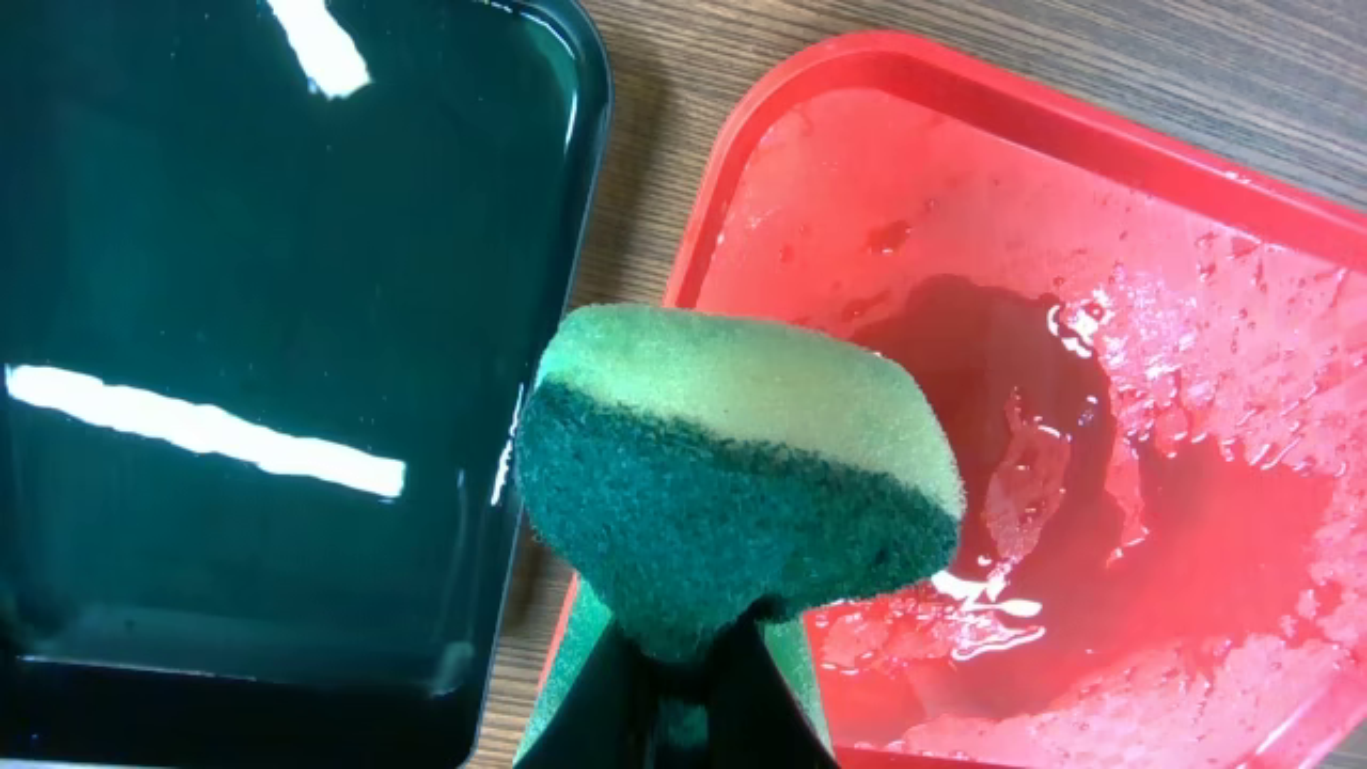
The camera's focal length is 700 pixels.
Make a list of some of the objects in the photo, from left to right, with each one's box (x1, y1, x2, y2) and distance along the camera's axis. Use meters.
1. dark green tray: [0, 0, 611, 767]; 0.208 m
2. red plastic tray: [666, 32, 1367, 767]; 0.255 m

